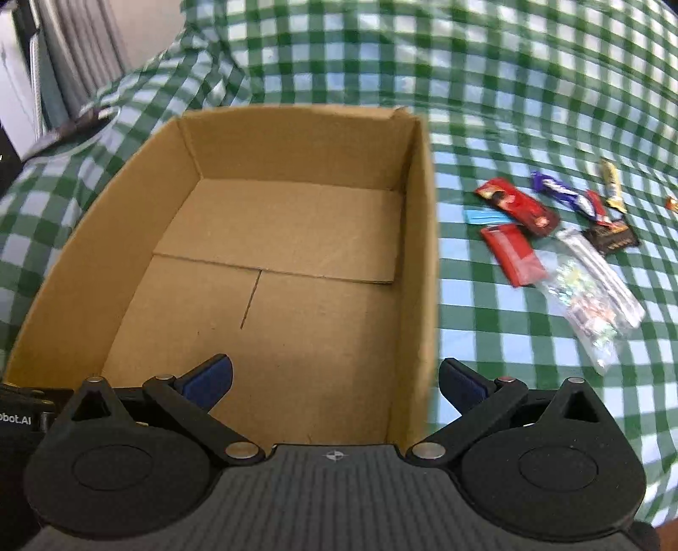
Pixel (73,209) is more remote from the camera than pixel (240,446) by 19.6 cm.
Seen from the camera, pixel (167,530) lies at a depth of 3.2 cm.
The real-world distance between pixel (346,360) and pixel (457,274) is approximately 16.0 cm.
Relative to the camera, pixel (346,360) sits at a depth of 25.0 cm.
